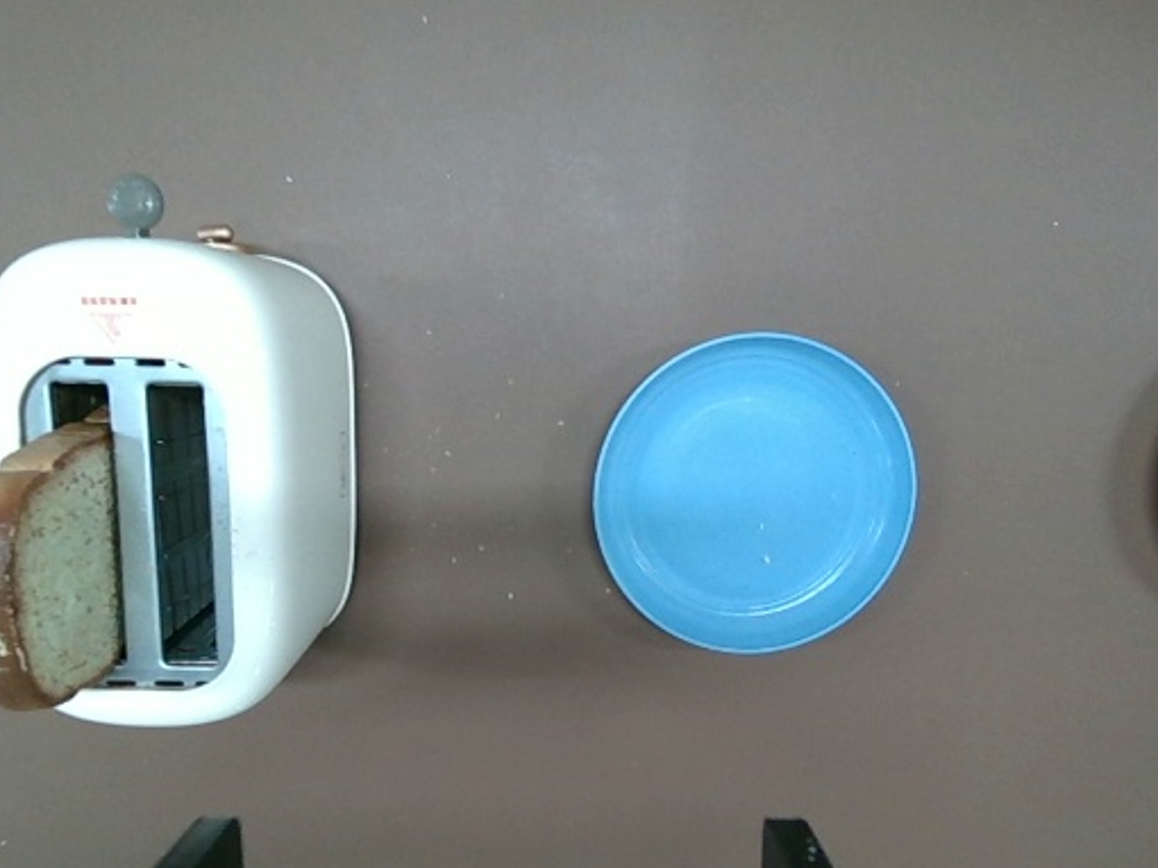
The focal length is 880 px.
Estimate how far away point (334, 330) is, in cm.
50.4
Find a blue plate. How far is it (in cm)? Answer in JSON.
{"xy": [759, 469], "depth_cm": 55.0}
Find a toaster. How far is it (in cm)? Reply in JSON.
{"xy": [214, 344], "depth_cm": 37.7}
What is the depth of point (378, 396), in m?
0.54
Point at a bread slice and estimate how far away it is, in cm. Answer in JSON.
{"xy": [37, 528], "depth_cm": 33.3}
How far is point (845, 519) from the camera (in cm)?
55.5
